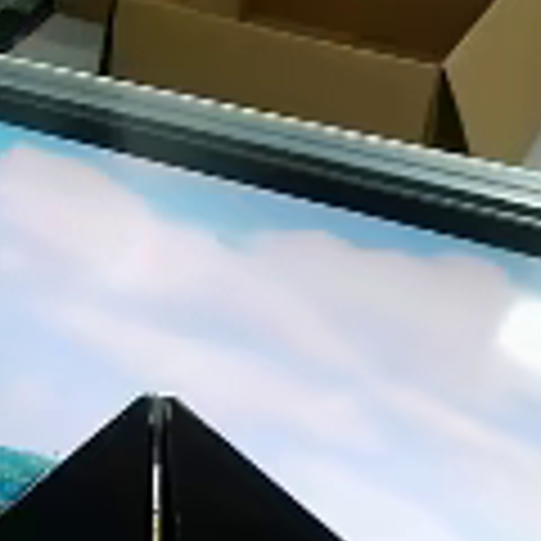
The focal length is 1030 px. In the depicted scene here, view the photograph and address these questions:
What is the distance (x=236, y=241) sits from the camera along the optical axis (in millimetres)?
968

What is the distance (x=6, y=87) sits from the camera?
46.70 inches

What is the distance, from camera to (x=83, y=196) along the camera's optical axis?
3.344 feet

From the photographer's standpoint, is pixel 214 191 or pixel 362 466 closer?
pixel 362 466

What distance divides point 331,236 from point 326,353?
16.6 centimetres

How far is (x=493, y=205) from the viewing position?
101.1 centimetres

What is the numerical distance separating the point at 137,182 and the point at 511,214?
0.36 m

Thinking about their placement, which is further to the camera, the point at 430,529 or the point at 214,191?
the point at 214,191

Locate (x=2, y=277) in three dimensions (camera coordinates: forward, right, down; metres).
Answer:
(0.911, -0.241, 0.006)

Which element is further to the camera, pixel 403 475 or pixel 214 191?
pixel 214 191

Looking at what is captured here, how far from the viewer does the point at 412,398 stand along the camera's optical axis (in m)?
0.81

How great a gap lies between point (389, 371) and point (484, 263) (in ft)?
0.58

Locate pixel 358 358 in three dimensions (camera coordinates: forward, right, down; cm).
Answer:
(84.5, 7.0, 7.1)

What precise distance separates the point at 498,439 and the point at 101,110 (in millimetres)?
589

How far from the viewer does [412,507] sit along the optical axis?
0.72m

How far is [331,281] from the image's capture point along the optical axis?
3.033 ft

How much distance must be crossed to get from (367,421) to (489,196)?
1.043 ft

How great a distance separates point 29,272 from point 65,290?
0.04 m

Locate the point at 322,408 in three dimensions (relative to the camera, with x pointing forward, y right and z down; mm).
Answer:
(797, 39, 106)

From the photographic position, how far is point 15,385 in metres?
0.80

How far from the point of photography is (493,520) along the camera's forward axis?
720 millimetres
